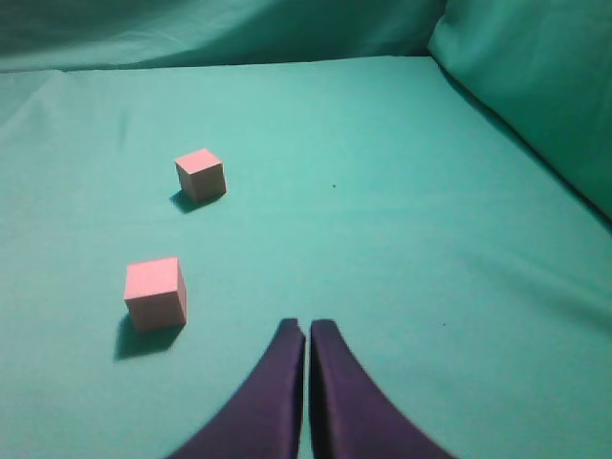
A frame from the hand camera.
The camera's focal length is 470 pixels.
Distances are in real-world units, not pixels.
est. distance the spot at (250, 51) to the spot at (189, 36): 3 inches
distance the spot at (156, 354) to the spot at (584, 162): 13 inches
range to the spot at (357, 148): 18 inches
